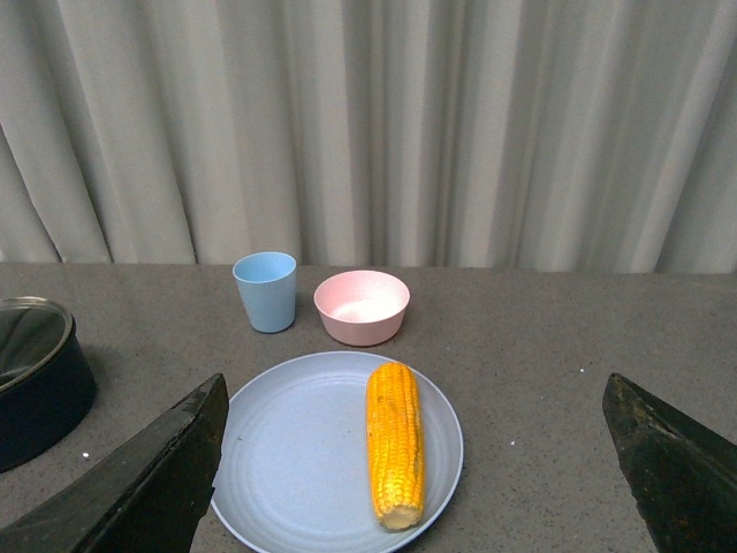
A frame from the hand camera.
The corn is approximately 2 inches in width.
